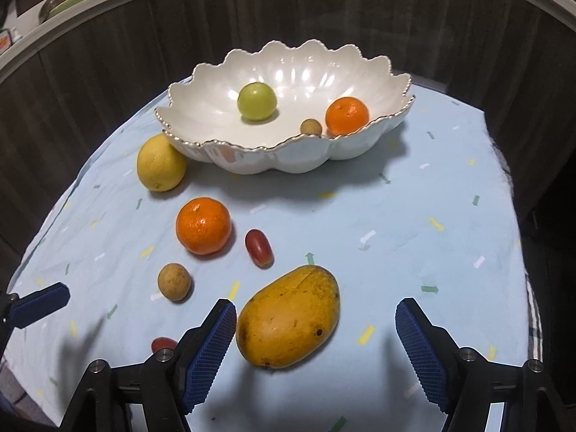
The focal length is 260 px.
the mango width, estimated	4.6 centimeters.
measured depth of the green fruit located at column 256, row 101	26.2 centimeters.
nearer the camera, the mango or the small tan fruit located at column 175, row 279	The mango.
